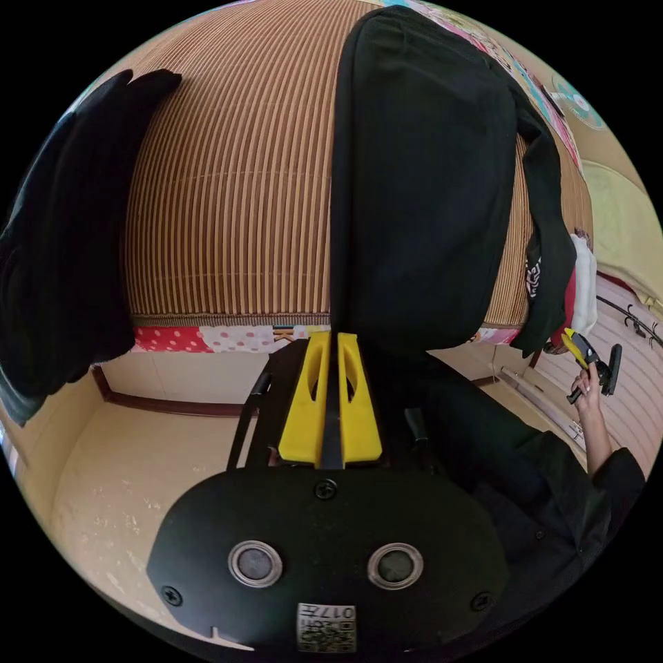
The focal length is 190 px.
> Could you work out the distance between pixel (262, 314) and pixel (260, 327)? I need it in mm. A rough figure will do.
18 mm
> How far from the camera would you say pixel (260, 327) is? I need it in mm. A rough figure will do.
251 mm
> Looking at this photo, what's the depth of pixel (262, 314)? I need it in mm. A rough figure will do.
244 mm
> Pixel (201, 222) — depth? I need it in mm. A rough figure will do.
181 mm
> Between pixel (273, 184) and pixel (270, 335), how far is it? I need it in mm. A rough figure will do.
199 mm
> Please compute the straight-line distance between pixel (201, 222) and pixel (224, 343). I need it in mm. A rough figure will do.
170 mm
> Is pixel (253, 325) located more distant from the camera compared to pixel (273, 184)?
yes
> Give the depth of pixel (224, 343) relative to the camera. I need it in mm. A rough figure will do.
262 mm
